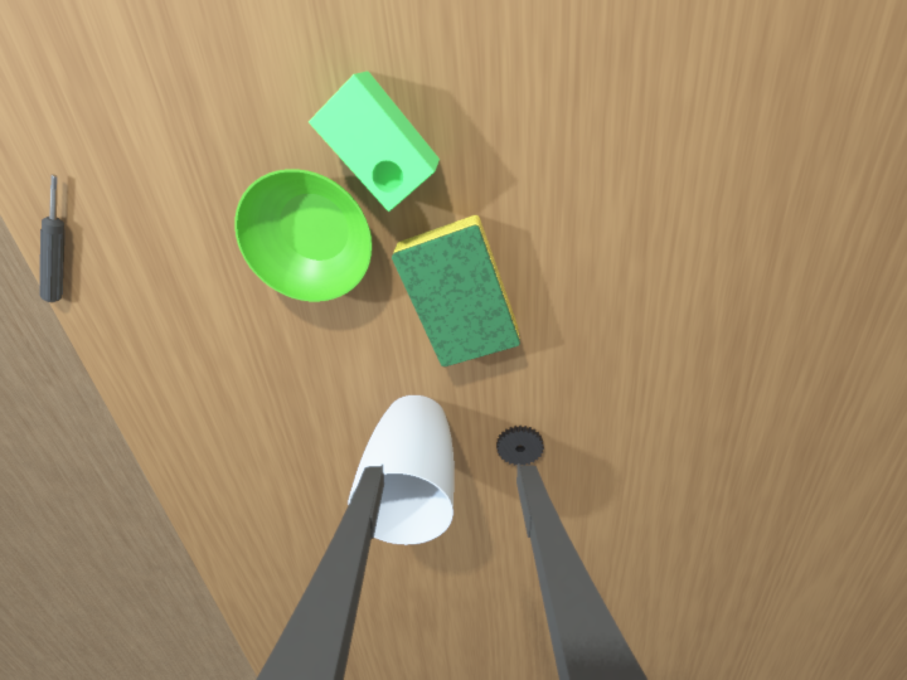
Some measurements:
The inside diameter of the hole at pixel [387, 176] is 20 millimeters.
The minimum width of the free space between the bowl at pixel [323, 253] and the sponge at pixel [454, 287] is 15 millimeters.
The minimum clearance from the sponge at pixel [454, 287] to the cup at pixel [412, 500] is 49 millimeters.
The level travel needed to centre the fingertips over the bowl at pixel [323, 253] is 118 millimeters.
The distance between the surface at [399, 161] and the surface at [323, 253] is 110 millimeters.
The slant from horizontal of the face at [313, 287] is 55°.
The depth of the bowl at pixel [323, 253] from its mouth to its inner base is 27 millimeters.
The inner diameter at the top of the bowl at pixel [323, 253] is 95 millimeters.
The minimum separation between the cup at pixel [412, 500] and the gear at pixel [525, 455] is 49 millimeters.
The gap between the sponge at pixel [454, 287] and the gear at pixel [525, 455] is 100 millimeters.
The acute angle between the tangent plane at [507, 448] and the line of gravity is 90°.
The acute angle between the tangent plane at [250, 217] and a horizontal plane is 55°.
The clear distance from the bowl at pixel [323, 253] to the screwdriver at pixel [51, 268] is 143 millimeters.
